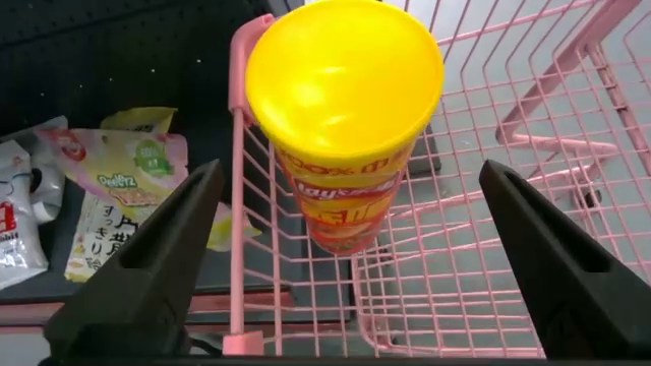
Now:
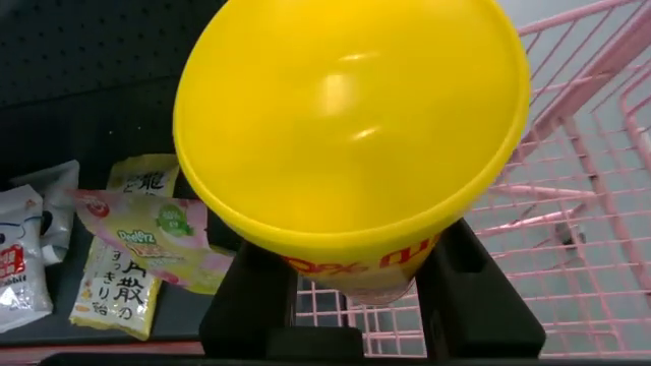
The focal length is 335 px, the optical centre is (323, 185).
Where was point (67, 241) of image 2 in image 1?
[59, 199]
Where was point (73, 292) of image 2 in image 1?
[67, 248]
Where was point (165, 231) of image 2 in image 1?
[145, 171]
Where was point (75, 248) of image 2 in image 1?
[69, 206]
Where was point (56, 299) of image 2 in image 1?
[51, 256]
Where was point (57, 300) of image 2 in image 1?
[52, 257]
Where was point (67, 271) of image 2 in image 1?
[61, 229]
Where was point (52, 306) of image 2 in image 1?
[47, 263]
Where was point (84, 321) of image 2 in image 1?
[78, 277]
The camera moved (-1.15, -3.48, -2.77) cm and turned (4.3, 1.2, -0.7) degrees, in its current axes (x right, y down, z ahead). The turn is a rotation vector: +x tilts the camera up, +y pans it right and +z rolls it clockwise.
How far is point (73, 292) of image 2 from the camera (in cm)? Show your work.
Match in image 1: (67, 248)
Lens distortion: small
Corrected for the turn = (67, 248) rotated by (-4.3, -1.2, 0.7) degrees = (50, 272)
Disparity in x = 50 - 73 = -23 px
Pixels from centre = 50 - 323 = -273 px
Depth = (focal length * move right - pixels from centre * move ahead) / disparity = (335 * (-1.15) - (-273) * (-2.77)) / (-23) = (-385.25 - 756.21) / (-23) = -1141.46 / (-23) = 49.6 cm
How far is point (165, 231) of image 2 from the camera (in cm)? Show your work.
Match in image 1: (145, 171)
Lens distortion: small
Corrected for the turn = (145, 171) rotated by (-4.3, -1.2, 0.7) degrees = (136, 194)
Disparity in y = 194 - 231 = -37 px
Pixels from centre = 194 - 185 = 9 px
Depth = (focal length * move down - pixels from centre * move ahead) / disparity = (335 * (-3.48) - 9 * (-2.77)) / (-37) = (-1165.8 - (-24.93)) / (-37) = -1140.87 / (-37) = 30.8 cm
